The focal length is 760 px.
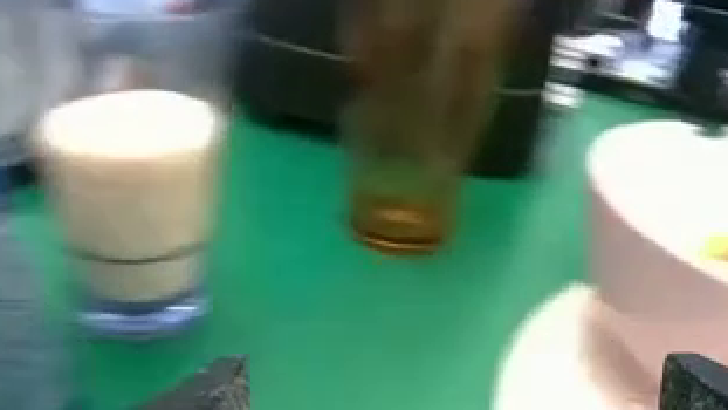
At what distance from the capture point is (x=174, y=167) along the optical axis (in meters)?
0.309

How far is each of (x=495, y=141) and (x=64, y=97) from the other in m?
0.318

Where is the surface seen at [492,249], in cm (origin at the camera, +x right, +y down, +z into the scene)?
(7.7, 2.7, 45.2)

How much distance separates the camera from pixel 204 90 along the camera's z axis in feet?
1.009

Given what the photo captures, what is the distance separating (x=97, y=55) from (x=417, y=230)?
210 millimetres

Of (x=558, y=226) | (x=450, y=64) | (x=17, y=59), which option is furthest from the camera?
(x=558, y=226)

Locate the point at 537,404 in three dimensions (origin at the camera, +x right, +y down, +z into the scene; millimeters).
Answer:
(75, 86, 321)

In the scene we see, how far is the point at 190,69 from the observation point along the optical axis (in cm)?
29.6

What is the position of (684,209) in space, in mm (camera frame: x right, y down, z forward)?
(167, 3, 389)

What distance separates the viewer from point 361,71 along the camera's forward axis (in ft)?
1.290

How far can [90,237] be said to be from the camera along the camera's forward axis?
314mm

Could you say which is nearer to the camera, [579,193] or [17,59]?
[17,59]

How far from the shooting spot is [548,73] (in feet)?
1.730

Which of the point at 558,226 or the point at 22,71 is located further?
the point at 558,226

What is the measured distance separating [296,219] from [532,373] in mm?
179

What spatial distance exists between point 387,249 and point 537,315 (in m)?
0.094

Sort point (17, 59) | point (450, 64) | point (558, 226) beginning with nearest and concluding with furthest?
point (17, 59)
point (450, 64)
point (558, 226)

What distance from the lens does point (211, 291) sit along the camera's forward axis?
38.3cm

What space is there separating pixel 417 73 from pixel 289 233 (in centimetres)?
12.3

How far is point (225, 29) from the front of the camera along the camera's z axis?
0.995 ft

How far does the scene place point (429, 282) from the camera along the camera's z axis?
41.3 centimetres

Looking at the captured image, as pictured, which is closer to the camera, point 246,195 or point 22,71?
point 22,71

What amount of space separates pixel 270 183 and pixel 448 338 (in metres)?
0.175
